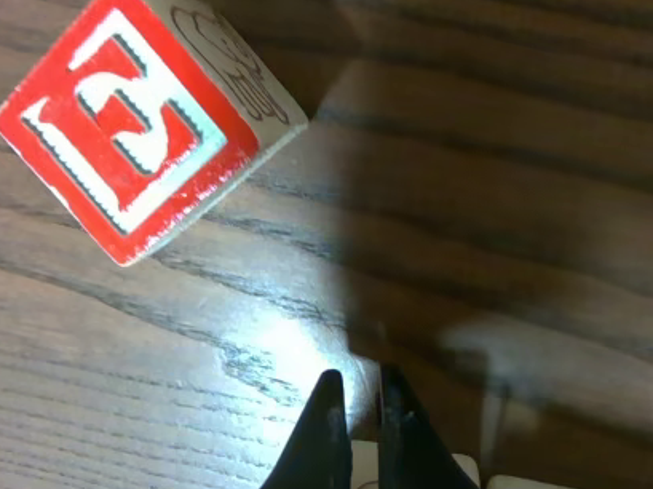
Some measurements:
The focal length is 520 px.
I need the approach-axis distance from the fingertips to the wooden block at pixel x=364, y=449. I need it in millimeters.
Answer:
10 mm in the pointing direction.
